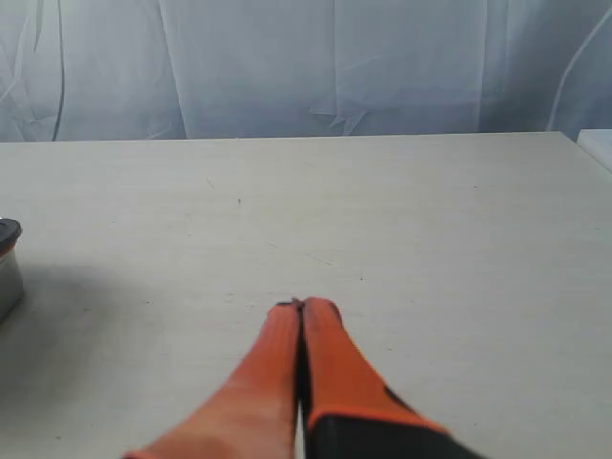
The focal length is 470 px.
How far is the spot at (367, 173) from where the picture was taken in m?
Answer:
0.588 m.
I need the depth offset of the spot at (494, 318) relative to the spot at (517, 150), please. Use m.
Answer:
-0.270 m.
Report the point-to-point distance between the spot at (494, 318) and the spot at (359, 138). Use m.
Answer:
0.380 m.
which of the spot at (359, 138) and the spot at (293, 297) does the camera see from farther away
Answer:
The spot at (359, 138).
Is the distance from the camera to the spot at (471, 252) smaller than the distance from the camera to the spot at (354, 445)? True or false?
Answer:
False.
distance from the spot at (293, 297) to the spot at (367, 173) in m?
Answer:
0.246 m.
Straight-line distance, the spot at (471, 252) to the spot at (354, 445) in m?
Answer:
0.408 m.
